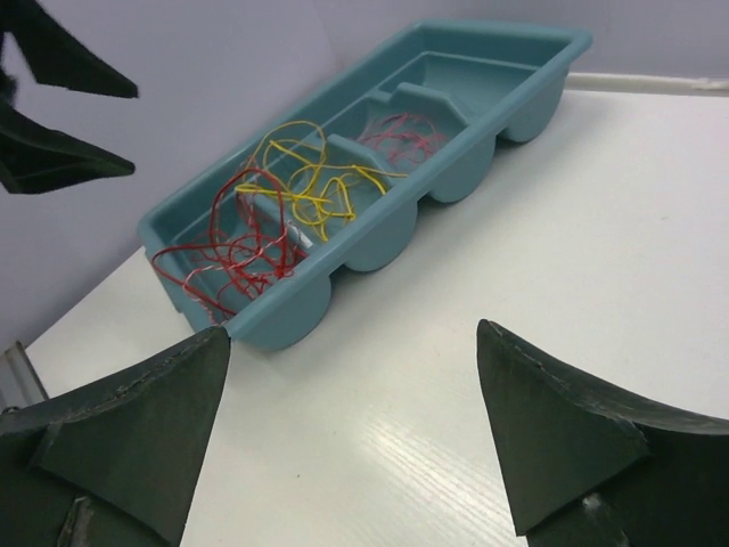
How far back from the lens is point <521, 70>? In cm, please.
55.2 cm
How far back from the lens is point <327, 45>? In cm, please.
86.4 cm
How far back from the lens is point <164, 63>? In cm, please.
67.7 cm
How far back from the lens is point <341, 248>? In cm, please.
39.7 cm
